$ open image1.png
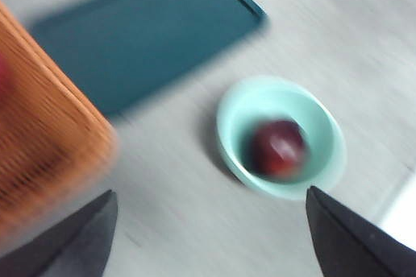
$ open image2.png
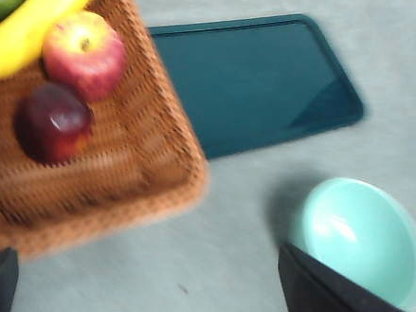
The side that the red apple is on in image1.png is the right.
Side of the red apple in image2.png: left.
